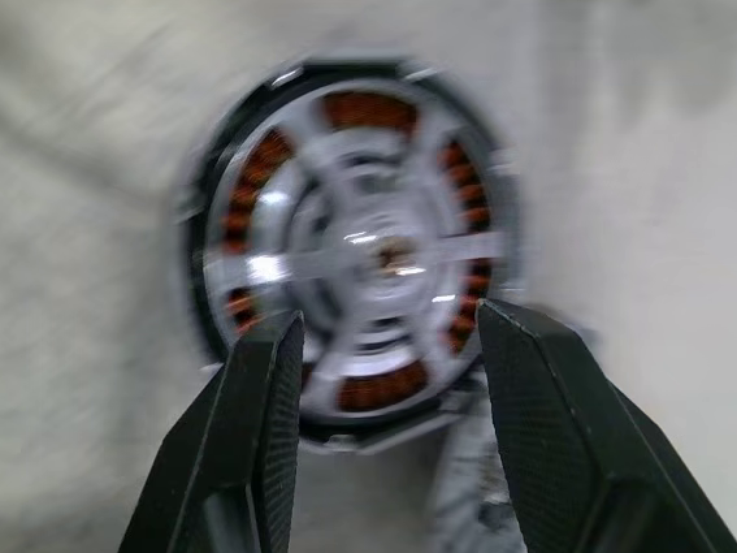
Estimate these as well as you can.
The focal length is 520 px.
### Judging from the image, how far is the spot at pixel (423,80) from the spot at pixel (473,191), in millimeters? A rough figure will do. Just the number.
32

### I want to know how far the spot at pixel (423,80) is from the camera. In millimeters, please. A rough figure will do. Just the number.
131

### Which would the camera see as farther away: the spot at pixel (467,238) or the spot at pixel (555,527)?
spot at pixel (467,238)

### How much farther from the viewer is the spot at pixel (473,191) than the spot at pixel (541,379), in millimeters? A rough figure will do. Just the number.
68

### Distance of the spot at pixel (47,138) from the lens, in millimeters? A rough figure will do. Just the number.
107

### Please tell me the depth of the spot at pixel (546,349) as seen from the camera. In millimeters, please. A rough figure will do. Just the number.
75

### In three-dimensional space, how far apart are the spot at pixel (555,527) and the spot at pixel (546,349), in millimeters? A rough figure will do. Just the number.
24

